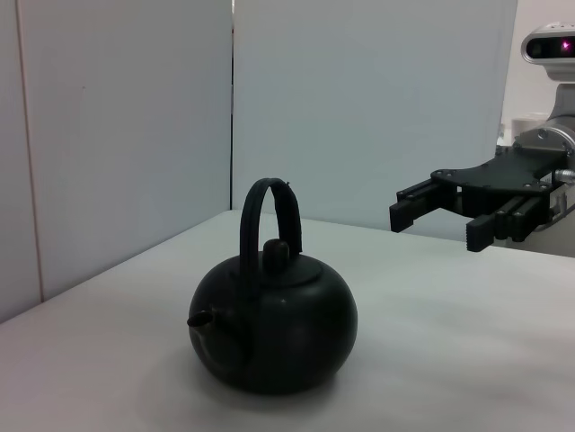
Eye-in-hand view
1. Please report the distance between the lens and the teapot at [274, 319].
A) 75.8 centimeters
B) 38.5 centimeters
B)
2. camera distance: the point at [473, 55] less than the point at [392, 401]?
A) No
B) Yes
A)
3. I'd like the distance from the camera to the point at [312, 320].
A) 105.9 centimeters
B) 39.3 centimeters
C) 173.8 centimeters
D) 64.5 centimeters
B)
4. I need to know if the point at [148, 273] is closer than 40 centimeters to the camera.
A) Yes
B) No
B)
